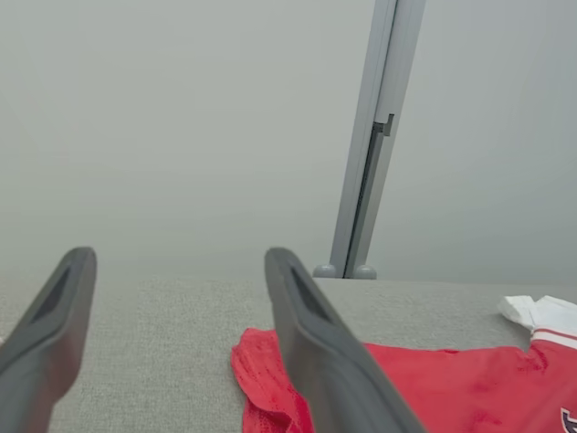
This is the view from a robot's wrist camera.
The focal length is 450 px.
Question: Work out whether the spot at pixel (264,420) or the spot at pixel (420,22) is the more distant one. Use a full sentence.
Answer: Of the spot at pixel (264,420) and the spot at pixel (420,22), the one sitting further away is the spot at pixel (420,22).

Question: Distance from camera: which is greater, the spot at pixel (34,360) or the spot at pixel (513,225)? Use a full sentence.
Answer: Of the spot at pixel (34,360) and the spot at pixel (513,225), the one sitting further away is the spot at pixel (513,225).

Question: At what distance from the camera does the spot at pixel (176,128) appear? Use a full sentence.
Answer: The depth of the spot at pixel (176,128) is 682 mm.

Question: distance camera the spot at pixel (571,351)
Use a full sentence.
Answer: From the look of it, the spot at pixel (571,351) is 389 mm from the camera.

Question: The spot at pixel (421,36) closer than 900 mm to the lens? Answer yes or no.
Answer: yes

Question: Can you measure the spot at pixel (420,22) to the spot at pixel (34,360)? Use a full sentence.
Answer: From the spot at pixel (420,22) to the spot at pixel (34,360) it is 738 mm.

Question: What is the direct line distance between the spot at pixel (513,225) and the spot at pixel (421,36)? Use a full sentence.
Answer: The distance of the spot at pixel (513,225) from the spot at pixel (421,36) is about 369 mm.

